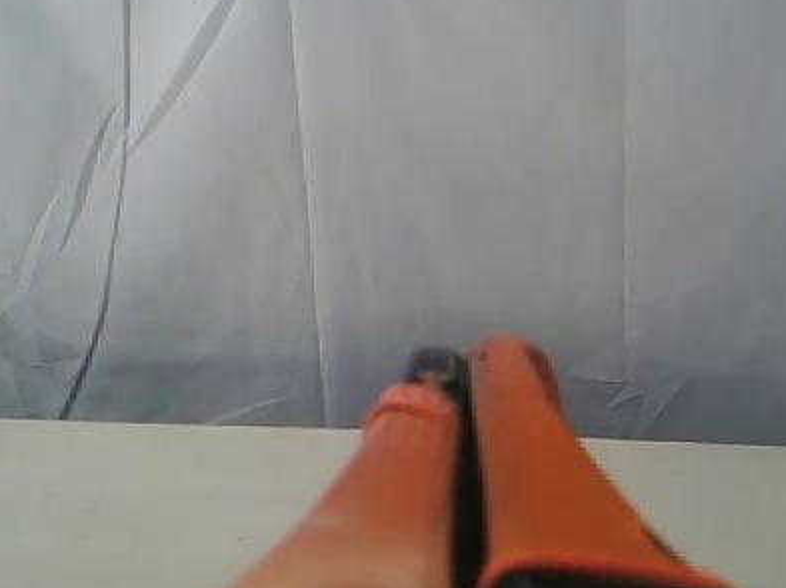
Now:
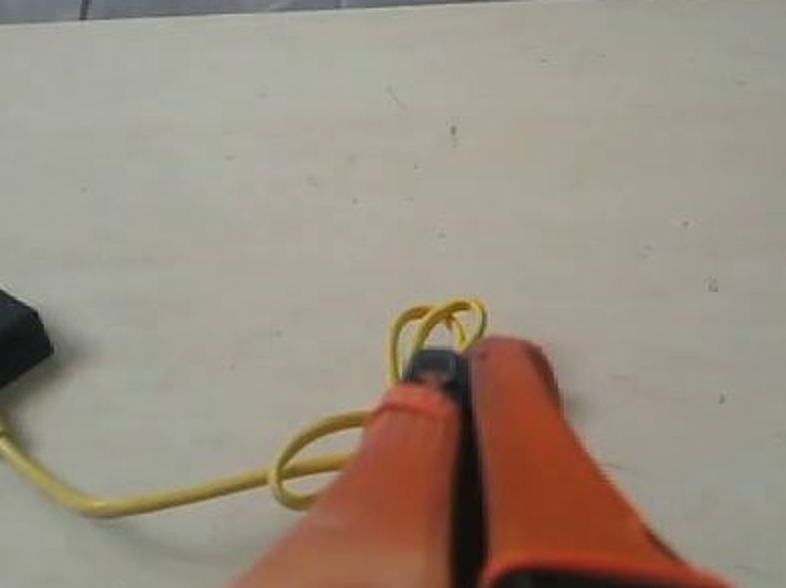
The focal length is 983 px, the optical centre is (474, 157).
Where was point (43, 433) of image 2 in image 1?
out of view
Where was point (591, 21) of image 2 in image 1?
hidden
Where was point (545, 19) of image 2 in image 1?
hidden
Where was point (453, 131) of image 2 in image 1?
out of view
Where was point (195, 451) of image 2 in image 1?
out of view
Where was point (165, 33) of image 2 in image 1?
[153, 443]
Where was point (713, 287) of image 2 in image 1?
out of view
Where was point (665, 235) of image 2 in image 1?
out of view
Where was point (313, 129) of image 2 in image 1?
hidden
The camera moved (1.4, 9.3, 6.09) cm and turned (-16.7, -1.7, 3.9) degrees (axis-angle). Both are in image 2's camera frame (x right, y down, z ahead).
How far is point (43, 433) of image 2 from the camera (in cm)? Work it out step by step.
Same point in image 1: out of view, so can't triangulate
Estimated depth ≈ 37.8 cm
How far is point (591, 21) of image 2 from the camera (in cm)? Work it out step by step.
Same point in image 1: hidden, so can't triangulate
Estimated depth ≈ 64.5 cm
